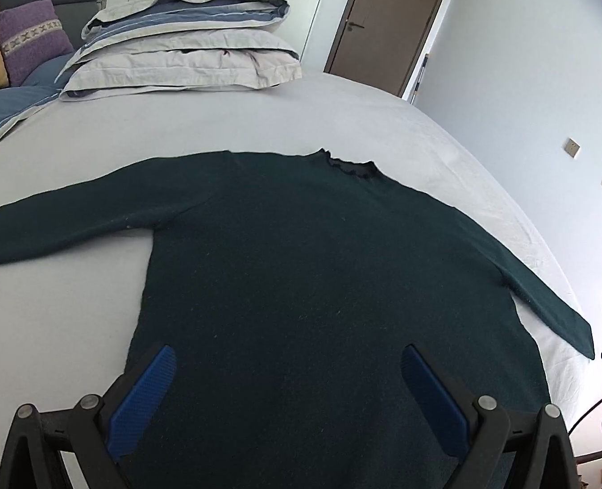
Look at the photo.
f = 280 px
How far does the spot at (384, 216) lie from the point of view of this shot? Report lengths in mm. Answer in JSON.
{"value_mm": 365}
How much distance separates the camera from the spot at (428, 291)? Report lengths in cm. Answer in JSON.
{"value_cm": 28.4}
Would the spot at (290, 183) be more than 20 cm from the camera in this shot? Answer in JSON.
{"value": true}
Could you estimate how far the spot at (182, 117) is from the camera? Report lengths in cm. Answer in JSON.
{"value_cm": 46.1}
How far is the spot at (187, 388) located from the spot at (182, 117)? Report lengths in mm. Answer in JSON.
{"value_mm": 492}
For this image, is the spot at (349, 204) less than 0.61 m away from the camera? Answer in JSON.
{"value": true}
